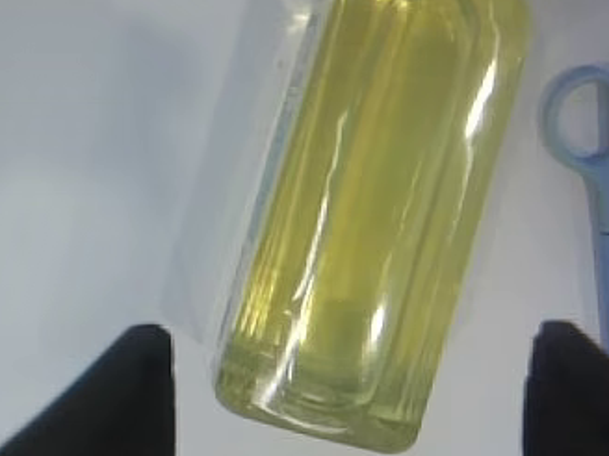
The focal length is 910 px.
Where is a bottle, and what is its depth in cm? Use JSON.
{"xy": [366, 214], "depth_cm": 24.3}
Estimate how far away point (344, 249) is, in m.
0.242
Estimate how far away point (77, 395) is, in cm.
9.8
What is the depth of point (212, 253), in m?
0.297
